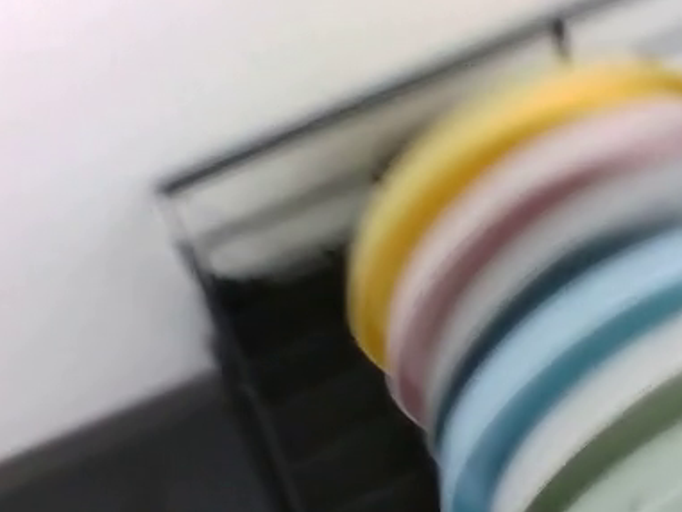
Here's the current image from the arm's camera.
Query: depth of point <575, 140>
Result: 0.434 m
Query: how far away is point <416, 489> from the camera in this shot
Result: 0.569 m
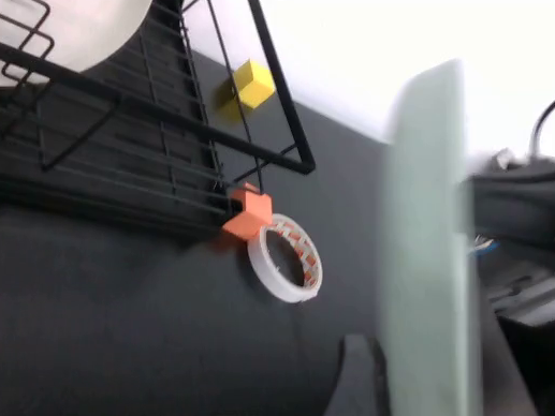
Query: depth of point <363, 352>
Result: 0.103 m
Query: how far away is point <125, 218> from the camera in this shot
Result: 0.548 m
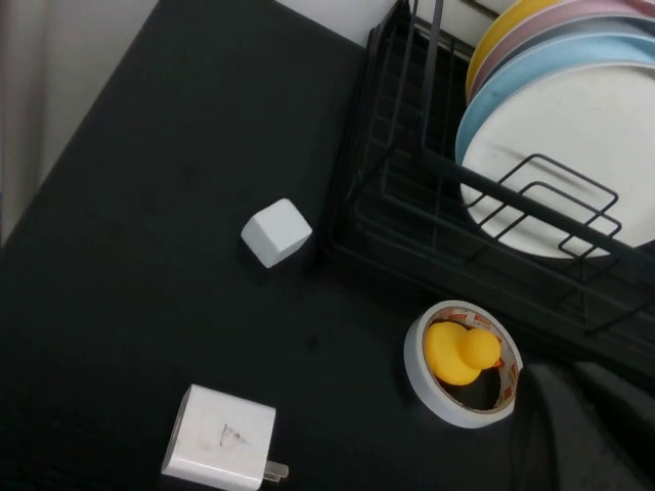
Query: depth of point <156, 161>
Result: 0.476 m
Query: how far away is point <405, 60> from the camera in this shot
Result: 0.618 m
